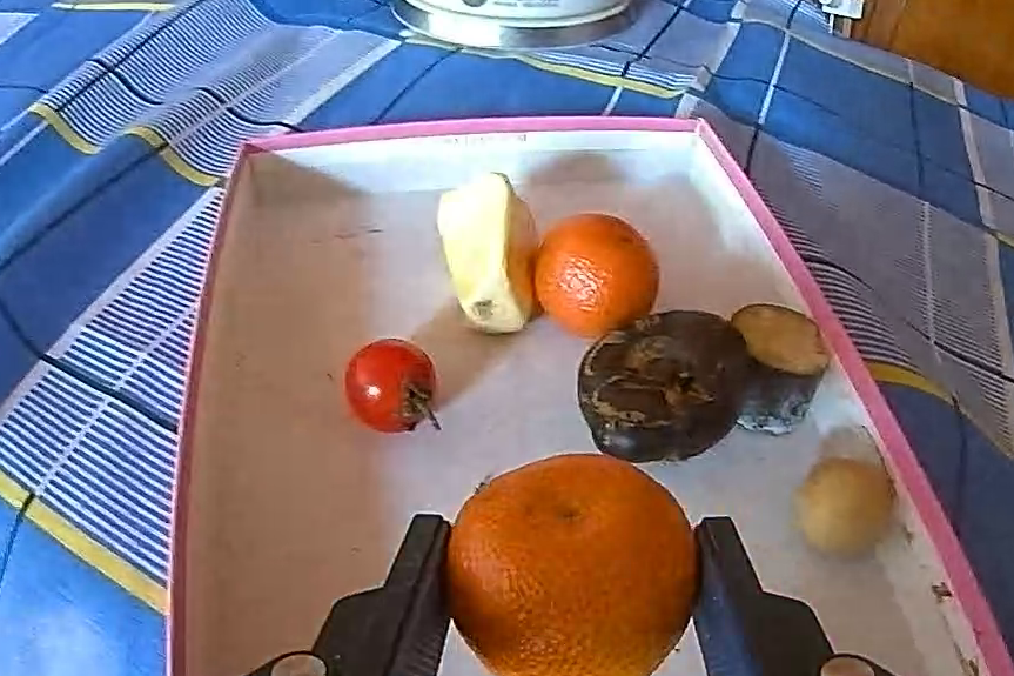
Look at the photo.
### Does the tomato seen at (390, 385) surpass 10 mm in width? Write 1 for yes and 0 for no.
1

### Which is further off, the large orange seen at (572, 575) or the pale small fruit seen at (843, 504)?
pale small fruit

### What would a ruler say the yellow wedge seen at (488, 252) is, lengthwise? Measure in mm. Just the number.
51

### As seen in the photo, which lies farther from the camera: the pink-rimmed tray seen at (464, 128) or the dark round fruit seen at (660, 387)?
pink-rimmed tray

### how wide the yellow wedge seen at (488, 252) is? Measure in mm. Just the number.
30

